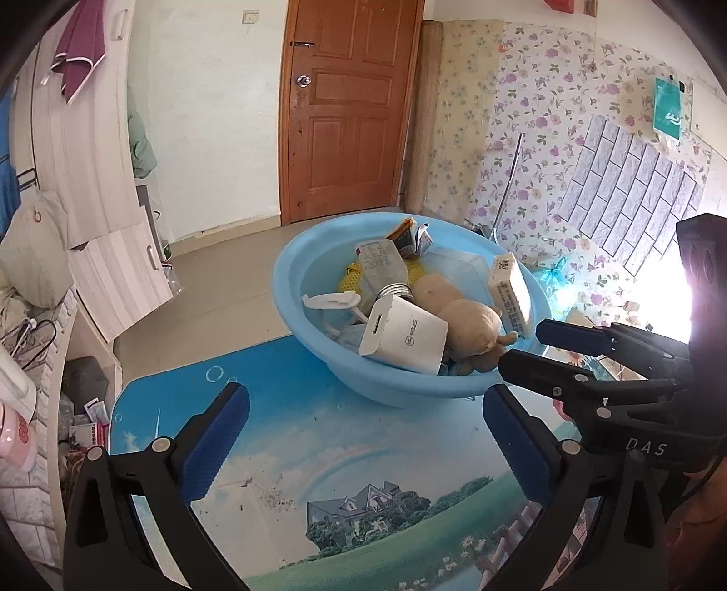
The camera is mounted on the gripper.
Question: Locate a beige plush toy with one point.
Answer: 467,325

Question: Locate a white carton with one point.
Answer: 510,291

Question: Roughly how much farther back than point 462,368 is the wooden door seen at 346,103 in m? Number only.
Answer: 1.118

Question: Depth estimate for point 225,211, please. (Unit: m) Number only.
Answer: 1.348

